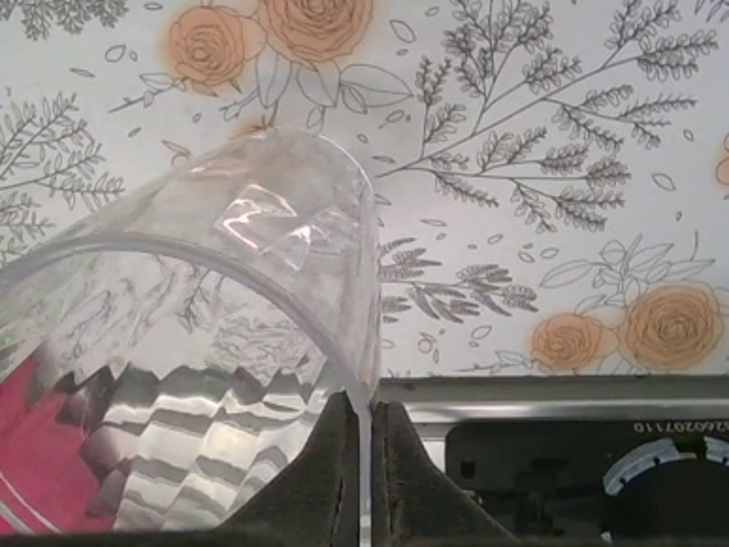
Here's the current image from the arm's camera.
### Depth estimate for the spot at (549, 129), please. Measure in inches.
10.3 in.

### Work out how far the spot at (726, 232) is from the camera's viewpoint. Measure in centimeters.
27.0 cm.

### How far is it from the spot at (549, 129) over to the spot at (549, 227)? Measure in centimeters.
3.7 cm.

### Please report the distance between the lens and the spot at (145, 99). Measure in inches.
10.8 in.

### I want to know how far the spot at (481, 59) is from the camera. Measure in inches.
10.0 in.

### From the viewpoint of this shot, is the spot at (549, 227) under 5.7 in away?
No.

